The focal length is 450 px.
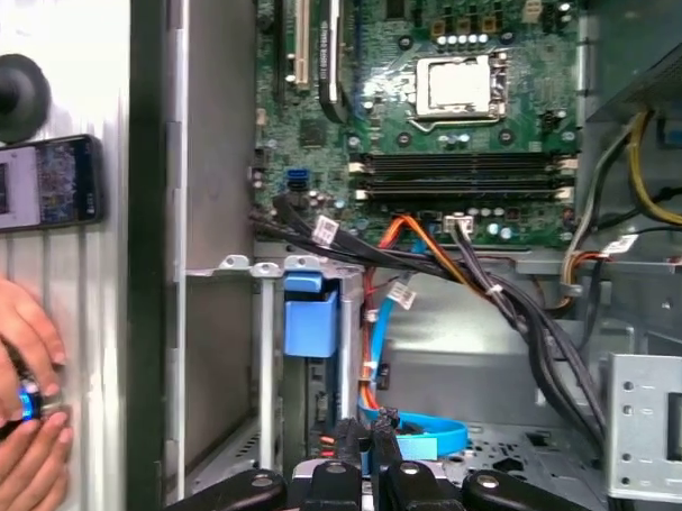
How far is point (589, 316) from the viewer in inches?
10.29

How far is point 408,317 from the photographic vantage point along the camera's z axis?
0.362m

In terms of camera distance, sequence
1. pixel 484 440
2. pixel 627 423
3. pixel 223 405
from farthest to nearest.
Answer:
1. pixel 484 440
2. pixel 223 405
3. pixel 627 423

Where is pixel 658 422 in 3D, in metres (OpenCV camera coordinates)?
(0.132, 0.070, 0.182)

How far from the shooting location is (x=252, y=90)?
1.194 feet

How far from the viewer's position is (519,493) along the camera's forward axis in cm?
10.2

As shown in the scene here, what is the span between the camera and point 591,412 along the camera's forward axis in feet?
0.744

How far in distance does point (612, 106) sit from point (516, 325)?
0.166 metres

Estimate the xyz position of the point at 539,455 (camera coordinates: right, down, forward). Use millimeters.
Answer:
(142, 143, 313)

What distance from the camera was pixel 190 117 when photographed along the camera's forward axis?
0.259 m

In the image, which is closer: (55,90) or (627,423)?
(627,423)

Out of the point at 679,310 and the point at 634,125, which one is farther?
the point at 634,125

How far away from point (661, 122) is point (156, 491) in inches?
15.80

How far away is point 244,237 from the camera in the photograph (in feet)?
1.140

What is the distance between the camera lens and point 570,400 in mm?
225

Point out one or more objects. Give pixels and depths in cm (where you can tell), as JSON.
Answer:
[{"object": "phone", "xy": [39, 183], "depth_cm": 40.4}, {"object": "flat blue cable", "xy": [421, 439]}]

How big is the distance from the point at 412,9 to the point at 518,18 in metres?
0.079

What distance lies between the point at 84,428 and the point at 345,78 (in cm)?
38.7
